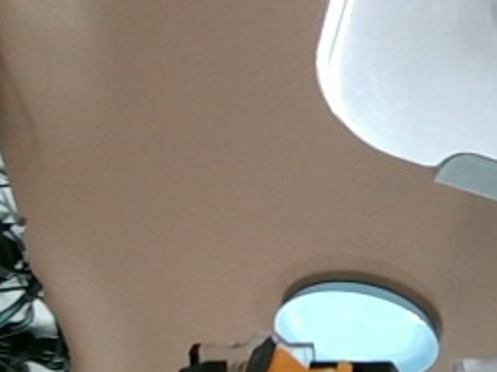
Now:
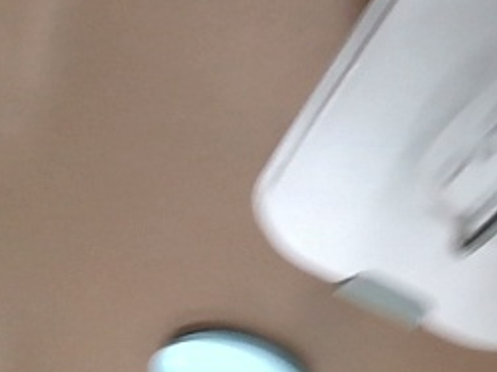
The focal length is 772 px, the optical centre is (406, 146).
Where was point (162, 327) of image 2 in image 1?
[276, 286]
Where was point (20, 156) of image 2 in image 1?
[90, 118]
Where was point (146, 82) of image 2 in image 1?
[194, 3]
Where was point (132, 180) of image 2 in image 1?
[206, 122]
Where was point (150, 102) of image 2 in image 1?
[203, 27]
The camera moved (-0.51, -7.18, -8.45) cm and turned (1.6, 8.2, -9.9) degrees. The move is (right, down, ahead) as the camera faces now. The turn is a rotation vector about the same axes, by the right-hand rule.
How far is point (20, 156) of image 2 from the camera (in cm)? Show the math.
Same point in image 1: (90, 118)
Lens distortion: small
Without the rotation = (90, 118) rotated by (-1.6, -8.2, 9.9) degrees = (-38, 71)
Shift in y = 71 - 156 = -85 px
Pixels from centre = 71 - 146 = -75 px
Depth = (focal length × move down - pixels from centre × move ahead) / shift = (772 × (-7.18) - (-75) × (-8.45)) / (-85) = (-5542.96 - 633.75) / (-85) = -6176.71 / (-85) = 72.7 cm
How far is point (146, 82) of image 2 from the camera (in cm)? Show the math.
Same point in image 1: (194, 3)
Lens distortion: small
Without the rotation = (194, 3) rotated by (-1.6, -8.2, 9.9) degrees = (99, -27)
Shift in y = -27 - 82 = -109 px
Pixels from centre = -27 - 146 = -173 px
Depth = (focal length × move down - pixels from centre × move ahead) / shift = (772 × (-7.18) - (-173) × (-8.45)) / (-109) = (-5542.96 - 1461.85) / (-109) = -7004.81 / (-109) = 64.3 cm
